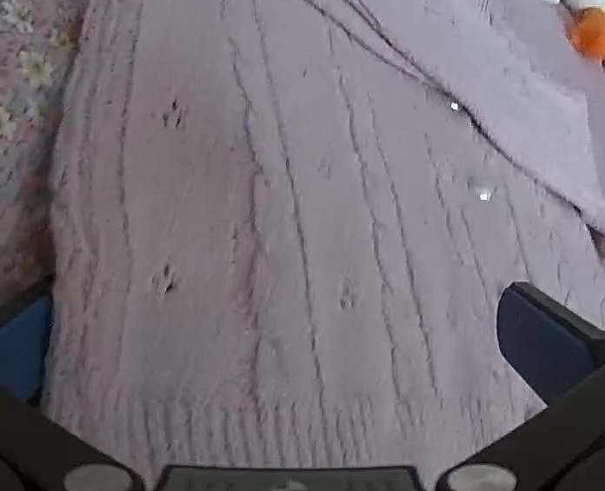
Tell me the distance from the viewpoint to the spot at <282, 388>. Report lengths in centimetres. 18.4 centimetres.
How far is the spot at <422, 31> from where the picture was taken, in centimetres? 37.2 centimetres.
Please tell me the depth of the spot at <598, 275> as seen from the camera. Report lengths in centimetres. 46.7 centimetres.
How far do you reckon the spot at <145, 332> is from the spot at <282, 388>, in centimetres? 4.6 centimetres.
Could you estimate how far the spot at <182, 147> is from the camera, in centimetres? 19.1 centimetres.
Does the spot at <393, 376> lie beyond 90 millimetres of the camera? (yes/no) Yes.
